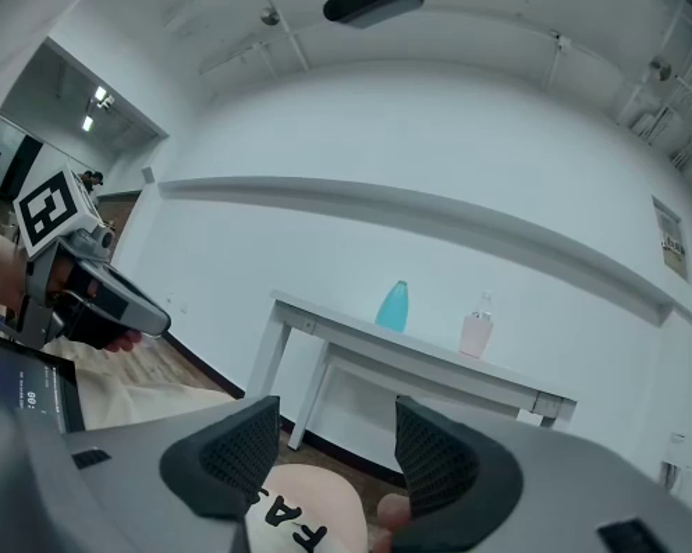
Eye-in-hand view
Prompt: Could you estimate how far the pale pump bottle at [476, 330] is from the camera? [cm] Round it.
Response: 48cm

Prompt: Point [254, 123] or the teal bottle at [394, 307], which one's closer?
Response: the teal bottle at [394, 307]

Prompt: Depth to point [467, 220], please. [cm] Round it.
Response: 108cm

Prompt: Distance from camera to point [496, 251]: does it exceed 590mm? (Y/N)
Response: Y

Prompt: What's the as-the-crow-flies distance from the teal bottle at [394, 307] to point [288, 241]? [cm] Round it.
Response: 100cm

